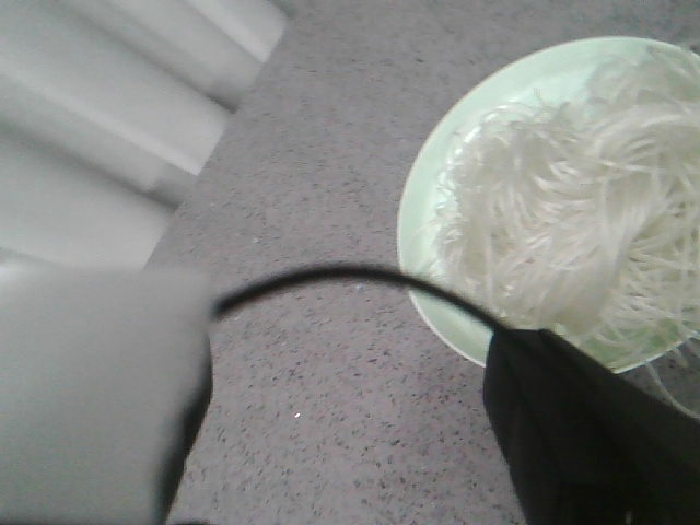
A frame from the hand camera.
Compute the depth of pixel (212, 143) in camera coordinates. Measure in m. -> Around 0.543m
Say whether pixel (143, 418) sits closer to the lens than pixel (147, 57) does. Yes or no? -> Yes
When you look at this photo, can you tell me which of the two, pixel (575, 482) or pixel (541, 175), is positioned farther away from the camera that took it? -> Pixel (541, 175)
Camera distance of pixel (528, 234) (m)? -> Around 0.207m
